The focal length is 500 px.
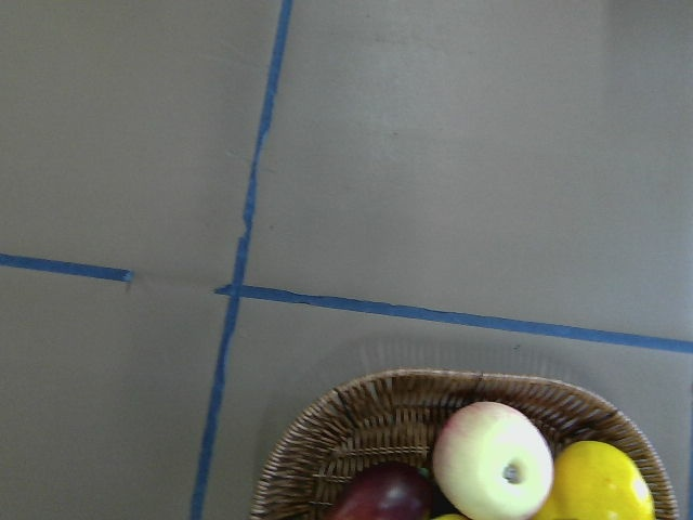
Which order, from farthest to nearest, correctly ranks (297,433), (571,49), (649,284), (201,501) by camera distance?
1. (571,49)
2. (649,284)
3. (201,501)
4. (297,433)

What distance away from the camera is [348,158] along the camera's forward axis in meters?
0.444

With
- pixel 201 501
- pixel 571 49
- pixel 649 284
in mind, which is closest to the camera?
pixel 201 501

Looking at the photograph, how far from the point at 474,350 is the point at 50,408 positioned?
0.352 m

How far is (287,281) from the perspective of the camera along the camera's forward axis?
0.427 metres

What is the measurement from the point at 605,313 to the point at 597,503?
161mm

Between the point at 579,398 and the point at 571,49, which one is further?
the point at 571,49

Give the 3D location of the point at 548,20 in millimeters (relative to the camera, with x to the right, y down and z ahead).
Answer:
(189, -224, 470)

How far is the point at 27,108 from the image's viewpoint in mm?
441

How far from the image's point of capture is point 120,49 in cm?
45.2

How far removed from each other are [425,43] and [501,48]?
0.072 m

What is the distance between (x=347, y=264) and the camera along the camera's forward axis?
43.0 centimetres

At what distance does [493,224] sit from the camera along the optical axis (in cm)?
43.9

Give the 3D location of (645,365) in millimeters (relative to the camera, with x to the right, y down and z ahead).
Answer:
(254, 92, 426)

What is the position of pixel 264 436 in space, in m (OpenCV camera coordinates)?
(-0.068, 0.145, 0.408)

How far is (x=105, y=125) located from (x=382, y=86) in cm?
24.9

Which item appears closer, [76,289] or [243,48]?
[76,289]

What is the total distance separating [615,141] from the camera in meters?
0.455

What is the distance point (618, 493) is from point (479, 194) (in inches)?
9.80

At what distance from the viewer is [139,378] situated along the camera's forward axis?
41.1cm

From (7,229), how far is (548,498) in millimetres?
481

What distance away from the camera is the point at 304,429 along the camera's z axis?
1.218ft
